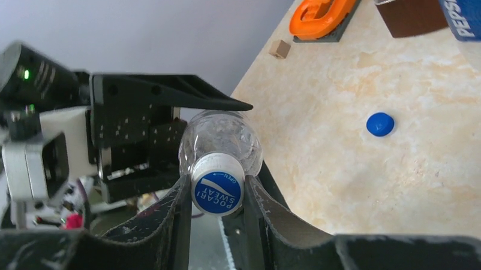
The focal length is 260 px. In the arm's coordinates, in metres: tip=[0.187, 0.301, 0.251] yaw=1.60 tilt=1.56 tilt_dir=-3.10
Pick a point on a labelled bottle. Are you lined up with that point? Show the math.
Labelled bottle: pixel (216, 164)
Going straight down, the gripper lands at: (412, 254)
Error right in the picture: about 0.017 m (measured parallel to the ground, though from here the point appears left of the landing spot)
Error up in the picture: about -0.003 m
Picture right, in the arm's axes = (cos(yaw), sin(yaw)) = (cos(1.60), sin(1.60)) = (-0.029, 1.000)
Picture up, in the arm's axes = (-sin(yaw), cos(yaw)) = (-1.000, -0.029)
Move = error right * picture right + error up * picture up = 0.017 * (-0.029, 1.000) + (-0.003) * (-1.000, -0.029) = (0.003, 0.017) m
New position = tip + move = (0.187, 0.301) + (0.003, 0.017) = (0.190, 0.318) m
Length of the move = sqrt(0.003^2 + 0.017^2) = 0.017 m
Lined up (within 0.02 m)? 0.017 < 0.02, so yes
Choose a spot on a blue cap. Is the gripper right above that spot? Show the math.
Blue cap: pixel (381, 122)
Going straight down, the gripper lands at: (412, 254)
Error right in the picture: about 0.035 m (measured parallel to the ground, though from here the point appears left of the landing spot)
Error up in the picture: about 0.149 m
Picture right, in the arm's axes = (cos(yaw), sin(yaw)) = (cos(1.60), sin(1.60)) = (-0.029, 1.000)
Picture up, in the arm's axes = (-sin(yaw), cos(yaw)) = (-1.000, -0.029)
Move = error right * picture right + error up * picture up = 0.035 * (-0.029, 1.000) + 0.149 * (-1.000, -0.029) = (-0.150, 0.031) m
New position = tip + move = (0.187, 0.301) + (-0.150, 0.031) = (0.037, 0.332) m
Length of the move = sqrt((-0.150)^2 + 0.031^2) = 0.153 m
Lined up (within 0.02 m)? 0.153 >= 0.02, so no
